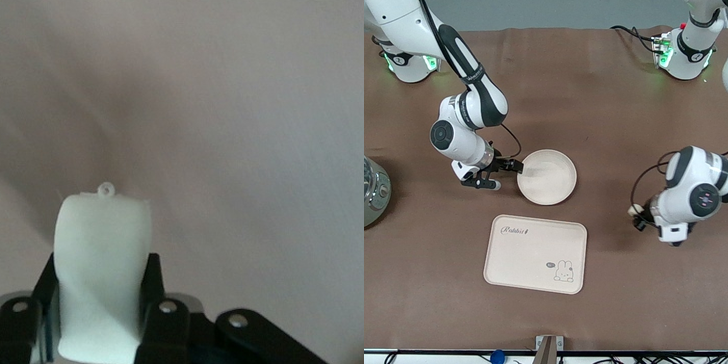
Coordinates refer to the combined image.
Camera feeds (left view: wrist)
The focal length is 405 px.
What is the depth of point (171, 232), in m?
0.196
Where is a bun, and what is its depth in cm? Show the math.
Pixel: (100, 250)
Opposite edges: (55, 270), (141, 277)
Apparent span = √((141 − 55)² + (277 − 270)²) = 86 px
Actual span ≈ 3.0 cm
Distance = focal length × actual span ÷ apparent span = 405 × 3.0 ÷ 86 = 14.1 cm
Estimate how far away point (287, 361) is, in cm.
9.3
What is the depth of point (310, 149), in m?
0.176
